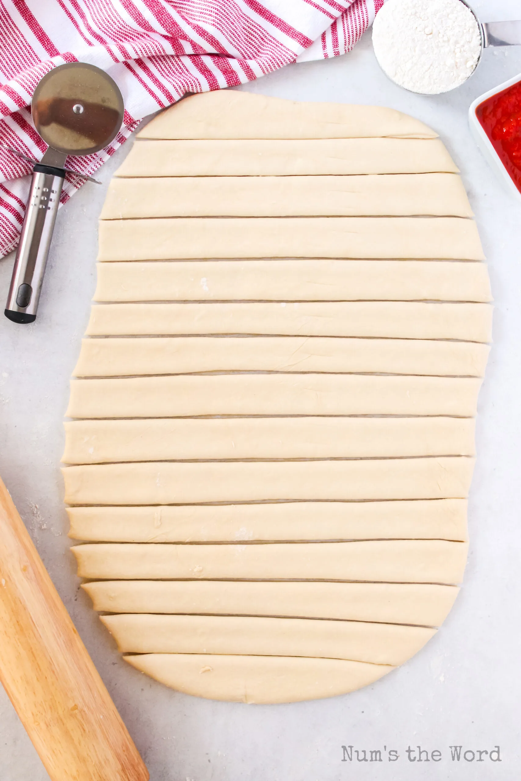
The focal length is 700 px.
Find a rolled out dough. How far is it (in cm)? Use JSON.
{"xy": [279, 395], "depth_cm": 53.9}
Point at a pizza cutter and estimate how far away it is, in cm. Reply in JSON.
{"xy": [66, 130], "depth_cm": 51.7}
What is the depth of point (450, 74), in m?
0.53
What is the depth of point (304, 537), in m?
0.53
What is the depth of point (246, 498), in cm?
53.4
